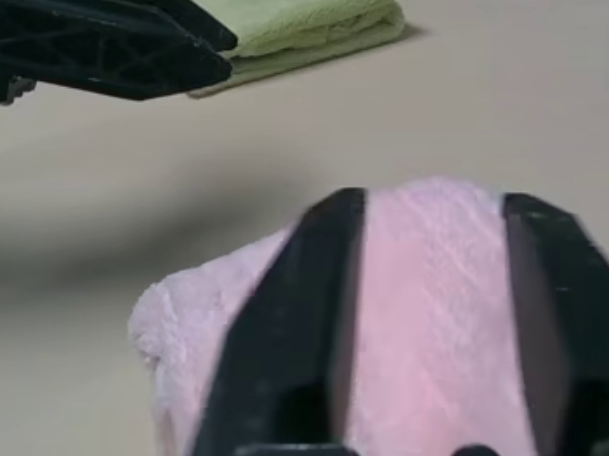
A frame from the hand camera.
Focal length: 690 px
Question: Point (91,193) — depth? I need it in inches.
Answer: Roughly 14.3 in

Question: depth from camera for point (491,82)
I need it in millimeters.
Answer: Roughly 420 mm

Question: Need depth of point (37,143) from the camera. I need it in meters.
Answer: Roughly 0.415 m

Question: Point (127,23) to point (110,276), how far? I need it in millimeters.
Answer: Roughly 119 mm

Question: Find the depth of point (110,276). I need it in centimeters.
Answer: Roughly 30.6 cm

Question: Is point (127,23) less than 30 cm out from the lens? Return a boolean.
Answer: True

